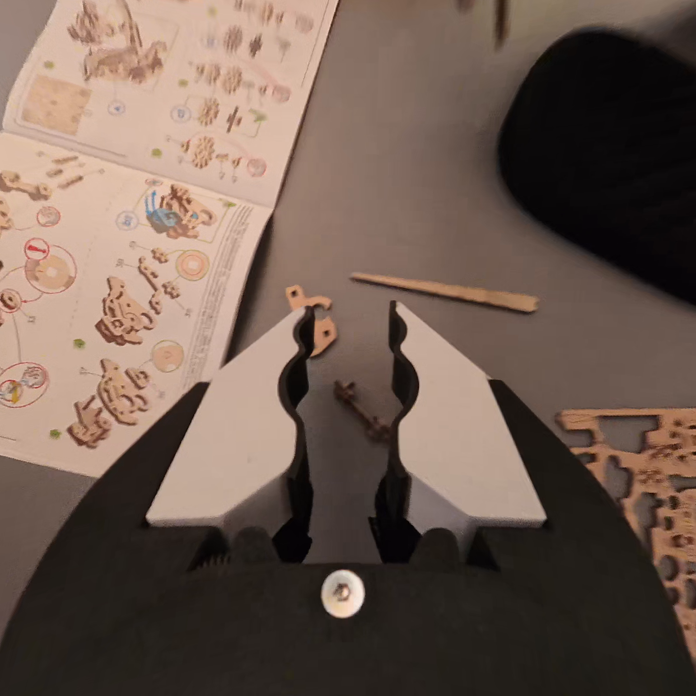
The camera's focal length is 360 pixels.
Between the grey table at (390, 142) and the open instruction booklet at (108, 188), what's the distance in centimetres? Reply in plain English.
=> About 15.0 centimeters.
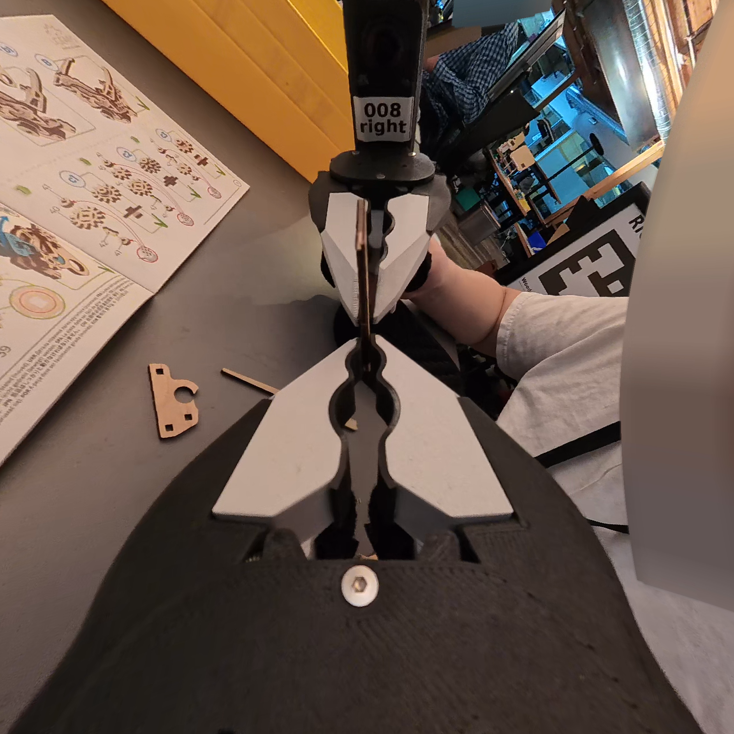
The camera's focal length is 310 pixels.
Between the thin wooden plate at (363, 244) and the yellow bin at (258, 66), what's the distance in centimetres? Reply in plain English.
=> About 27.7 centimeters.
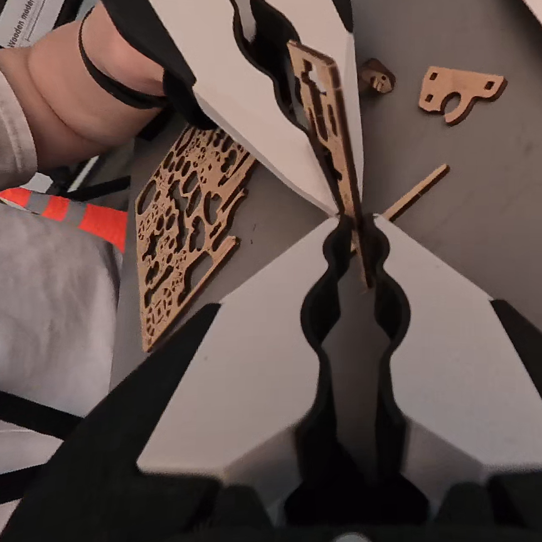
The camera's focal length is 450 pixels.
Between the slotted wooden strip at (328, 133) and the notched wooden plate at (462, 89), what's the distance in centimetres? Reply in plain English.
=> About 5.9 centimeters.
